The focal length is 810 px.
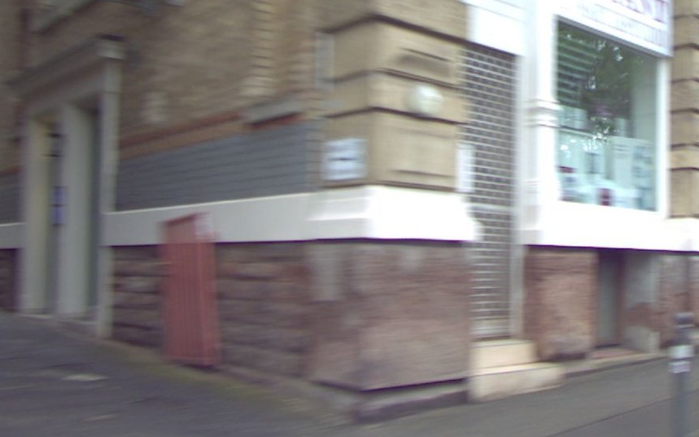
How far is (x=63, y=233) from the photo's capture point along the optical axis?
34.6ft

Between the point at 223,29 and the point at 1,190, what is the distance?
6559 millimetres

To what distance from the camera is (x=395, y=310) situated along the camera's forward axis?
5680 mm

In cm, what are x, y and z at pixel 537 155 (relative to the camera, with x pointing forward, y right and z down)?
(706, 168, -55)

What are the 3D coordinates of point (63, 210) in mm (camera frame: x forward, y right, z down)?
(10535, -3446, -96)

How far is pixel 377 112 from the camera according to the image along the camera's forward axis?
577 cm

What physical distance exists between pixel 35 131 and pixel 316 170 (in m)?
6.77

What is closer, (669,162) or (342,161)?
(342,161)

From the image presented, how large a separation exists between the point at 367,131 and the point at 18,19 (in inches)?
337

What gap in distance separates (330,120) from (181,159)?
2.49 meters

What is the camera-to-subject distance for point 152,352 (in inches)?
331

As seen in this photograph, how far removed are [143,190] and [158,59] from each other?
1299 mm

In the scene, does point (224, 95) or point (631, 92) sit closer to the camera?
point (224, 95)

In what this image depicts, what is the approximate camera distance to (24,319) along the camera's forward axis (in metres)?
11.2

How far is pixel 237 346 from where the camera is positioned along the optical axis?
7.16 metres

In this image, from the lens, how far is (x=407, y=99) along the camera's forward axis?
5884 millimetres

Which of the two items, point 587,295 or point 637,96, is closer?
point 587,295

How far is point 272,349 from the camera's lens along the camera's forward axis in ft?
22.0

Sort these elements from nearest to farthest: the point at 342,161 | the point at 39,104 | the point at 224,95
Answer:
the point at 342,161 → the point at 224,95 → the point at 39,104

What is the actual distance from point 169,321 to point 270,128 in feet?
7.30

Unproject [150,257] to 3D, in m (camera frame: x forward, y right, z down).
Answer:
(8.61, -1.98, 0.38)

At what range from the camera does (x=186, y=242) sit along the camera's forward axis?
7705 mm

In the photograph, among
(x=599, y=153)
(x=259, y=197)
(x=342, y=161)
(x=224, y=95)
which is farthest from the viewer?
(x=599, y=153)
